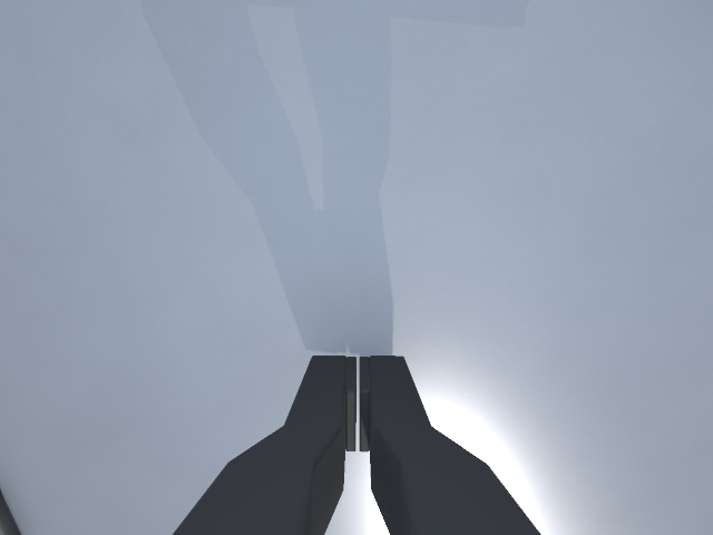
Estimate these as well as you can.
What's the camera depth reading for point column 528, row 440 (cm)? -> ~9.7 cm
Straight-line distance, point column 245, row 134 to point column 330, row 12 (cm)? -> ~3.4 cm
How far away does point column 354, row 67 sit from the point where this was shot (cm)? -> ~7.5 cm
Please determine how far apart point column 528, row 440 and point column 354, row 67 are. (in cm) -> ~11.5 cm
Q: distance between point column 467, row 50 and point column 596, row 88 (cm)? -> ~3.1 cm
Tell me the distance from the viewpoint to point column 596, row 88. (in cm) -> ~7.3 cm
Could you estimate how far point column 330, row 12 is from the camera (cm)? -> ~7.3 cm
